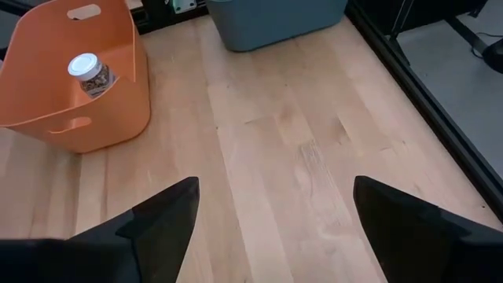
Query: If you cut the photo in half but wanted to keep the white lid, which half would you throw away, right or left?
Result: Right.
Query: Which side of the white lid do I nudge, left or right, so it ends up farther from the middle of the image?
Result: Right.
